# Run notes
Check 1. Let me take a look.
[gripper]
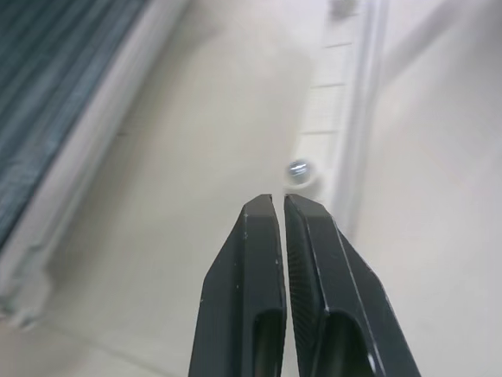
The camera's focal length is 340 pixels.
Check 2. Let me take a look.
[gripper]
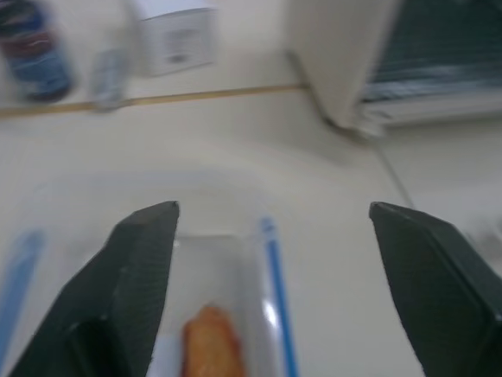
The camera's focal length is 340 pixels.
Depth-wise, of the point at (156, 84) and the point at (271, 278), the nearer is the point at (271, 278).
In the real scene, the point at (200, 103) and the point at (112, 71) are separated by 9.2 cm, point to point.
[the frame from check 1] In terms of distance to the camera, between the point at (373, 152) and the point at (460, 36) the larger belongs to the point at (460, 36).
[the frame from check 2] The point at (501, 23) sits 36.6 cm from the camera.
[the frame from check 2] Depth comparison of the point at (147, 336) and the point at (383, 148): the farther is the point at (383, 148).
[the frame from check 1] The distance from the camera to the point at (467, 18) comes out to 22.5 cm.
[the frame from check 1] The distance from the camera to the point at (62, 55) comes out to 22.9 cm.
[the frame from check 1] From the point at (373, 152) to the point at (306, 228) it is 13.2 cm.
